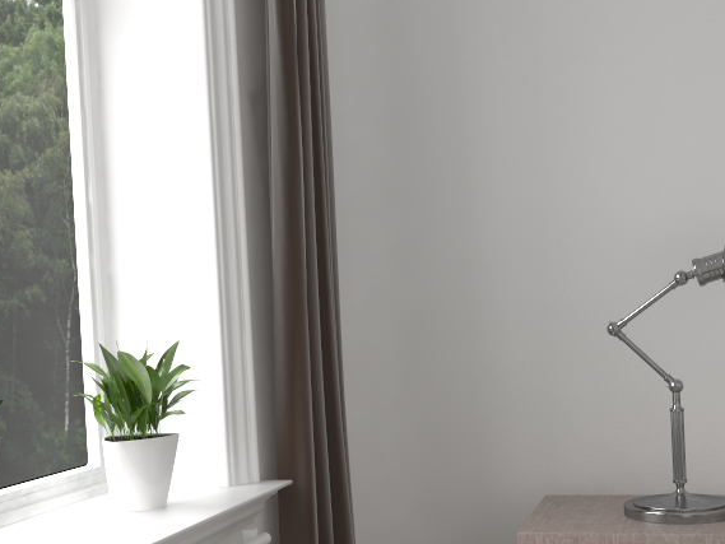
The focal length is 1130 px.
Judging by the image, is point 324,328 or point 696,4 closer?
point 324,328

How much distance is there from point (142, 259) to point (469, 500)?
4.13ft

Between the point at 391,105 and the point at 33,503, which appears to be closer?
the point at 33,503

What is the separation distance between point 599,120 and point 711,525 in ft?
4.05

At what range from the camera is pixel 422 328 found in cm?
338

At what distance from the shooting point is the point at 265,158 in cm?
293

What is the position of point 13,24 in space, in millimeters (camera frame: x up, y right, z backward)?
(539, -763, -2505)

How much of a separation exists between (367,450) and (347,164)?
34.3 inches

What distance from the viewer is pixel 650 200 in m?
3.20

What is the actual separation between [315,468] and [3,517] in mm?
821

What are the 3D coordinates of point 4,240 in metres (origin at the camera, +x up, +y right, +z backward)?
(0.07, -0.76, -2.41)

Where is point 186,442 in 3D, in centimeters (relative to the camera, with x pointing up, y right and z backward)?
(-41, -42, -269)

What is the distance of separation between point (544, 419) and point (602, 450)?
18 cm

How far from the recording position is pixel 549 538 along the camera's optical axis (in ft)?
8.36

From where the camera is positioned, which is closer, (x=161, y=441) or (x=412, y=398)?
(x=161, y=441)

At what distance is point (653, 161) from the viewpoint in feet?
10.5

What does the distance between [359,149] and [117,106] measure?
0.91 metres

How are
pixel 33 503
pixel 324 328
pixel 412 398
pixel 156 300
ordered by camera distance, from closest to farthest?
1. pixel 33 503
2. pixel 156 300
3. pixel 324 328
4. pixel 412 398

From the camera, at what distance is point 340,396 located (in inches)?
121

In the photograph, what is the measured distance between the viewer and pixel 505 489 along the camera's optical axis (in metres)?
3.30

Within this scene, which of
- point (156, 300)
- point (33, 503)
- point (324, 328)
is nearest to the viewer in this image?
point (33, 503)

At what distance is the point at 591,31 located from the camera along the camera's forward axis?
326 cm

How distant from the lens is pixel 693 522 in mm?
2566
